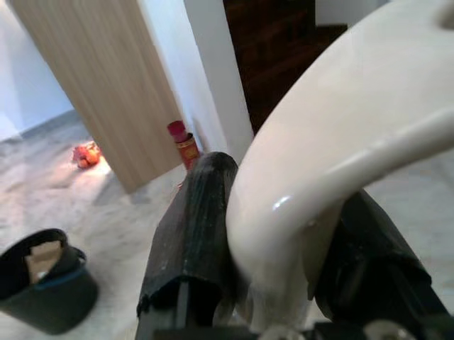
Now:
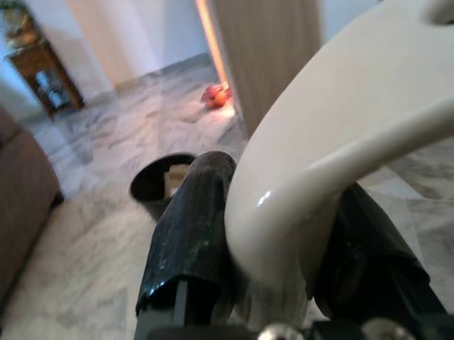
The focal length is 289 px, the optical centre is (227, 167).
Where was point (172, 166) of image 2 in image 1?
[33, 248]
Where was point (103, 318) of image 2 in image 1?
out of view
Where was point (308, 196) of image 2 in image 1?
moved
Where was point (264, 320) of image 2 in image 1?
on the gripper
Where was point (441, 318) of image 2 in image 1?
on the gripper
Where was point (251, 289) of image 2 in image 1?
on the gripper
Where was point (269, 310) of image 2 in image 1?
on the gripper
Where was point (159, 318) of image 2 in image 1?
on the gripper
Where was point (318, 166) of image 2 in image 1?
moved
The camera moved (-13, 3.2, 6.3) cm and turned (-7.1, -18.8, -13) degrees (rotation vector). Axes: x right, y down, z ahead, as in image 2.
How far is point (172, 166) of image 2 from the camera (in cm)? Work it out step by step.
Match in image 1: (33, 248)
Lens distortion: small
Corrected for the turn = (33, 248) rotated by (7.1, 18.8, 13) degrees = (144, 173)
Parallax in x = 144 - 172 = -28 px
Pixels from centre = 144 - 227 = -83 px
Depth = (focal length * move right - pixels from centre * move ahead) / parallax = (289 * (-13) - (-83) * 6.3) / (-28) = (-3757 - (-522.9)) / (-28) = -3234.1 / (-28) = 115.5 cm
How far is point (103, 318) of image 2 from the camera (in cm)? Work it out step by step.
Match in image 1: out of view, so can't triangulate
Depth ≈ 96.1 cm
